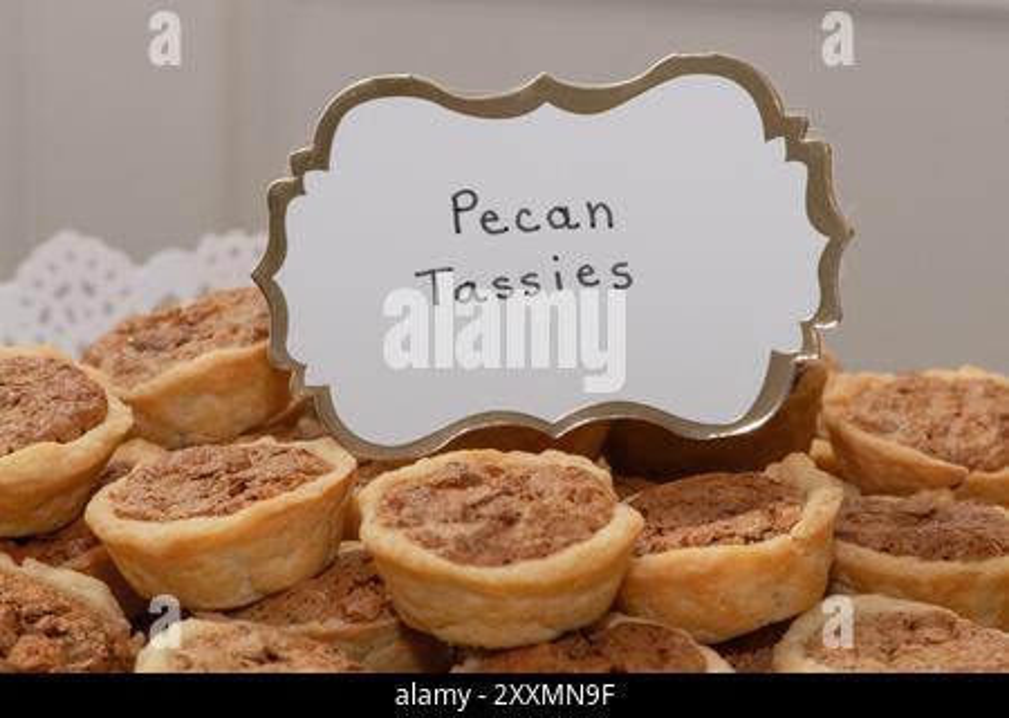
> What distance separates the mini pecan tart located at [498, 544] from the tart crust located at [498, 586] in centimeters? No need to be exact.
Roughly 1 centimeter.
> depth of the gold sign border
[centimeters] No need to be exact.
About 42 centimeters from the camera.
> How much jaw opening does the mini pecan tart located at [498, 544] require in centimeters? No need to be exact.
About 5 centimeters.
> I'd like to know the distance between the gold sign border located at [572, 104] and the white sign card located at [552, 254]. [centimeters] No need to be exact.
3 centimeters
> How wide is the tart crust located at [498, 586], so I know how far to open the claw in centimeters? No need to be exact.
I'd put it at 4 centimeters.
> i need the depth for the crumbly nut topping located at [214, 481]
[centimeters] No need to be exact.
Somewhere near 42 centimeters.
